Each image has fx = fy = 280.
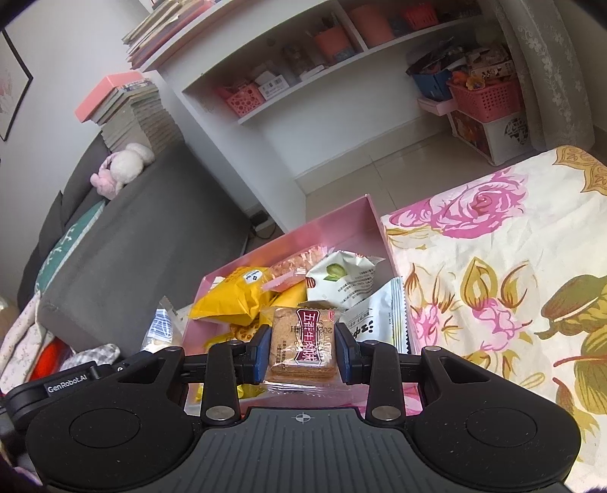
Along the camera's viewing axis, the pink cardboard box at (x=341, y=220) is 0.319 m out.
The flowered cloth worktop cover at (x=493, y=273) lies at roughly 0.203 m from the camera.
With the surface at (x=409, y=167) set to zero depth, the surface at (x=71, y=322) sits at -0.550 m.
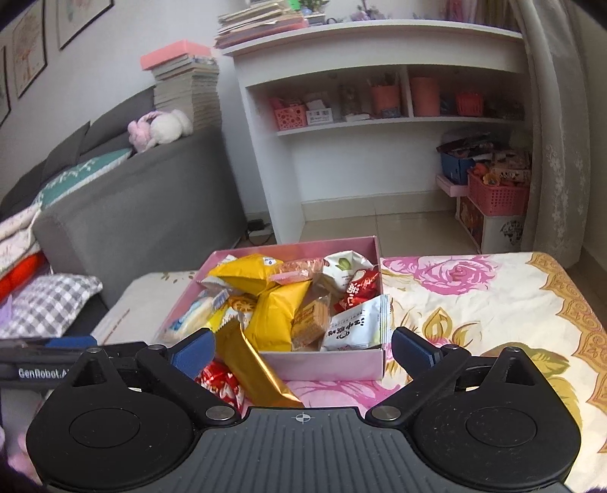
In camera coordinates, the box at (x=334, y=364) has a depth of 0.241 m.
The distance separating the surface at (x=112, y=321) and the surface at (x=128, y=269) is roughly 0.234 m.
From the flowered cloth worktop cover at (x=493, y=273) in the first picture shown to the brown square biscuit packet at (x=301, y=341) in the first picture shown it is 0.181 m.
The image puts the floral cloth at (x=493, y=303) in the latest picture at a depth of 0.290 m.
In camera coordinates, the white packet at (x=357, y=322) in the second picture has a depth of 0.260 m.
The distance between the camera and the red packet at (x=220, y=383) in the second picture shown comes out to 0.245 m.
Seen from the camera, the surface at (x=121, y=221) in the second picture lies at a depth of 0.573 m.
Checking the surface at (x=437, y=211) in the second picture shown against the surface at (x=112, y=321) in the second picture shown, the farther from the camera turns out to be the surface at (x=437, y=211) in the second picture shown.
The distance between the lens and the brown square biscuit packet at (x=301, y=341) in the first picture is 0.130 m.
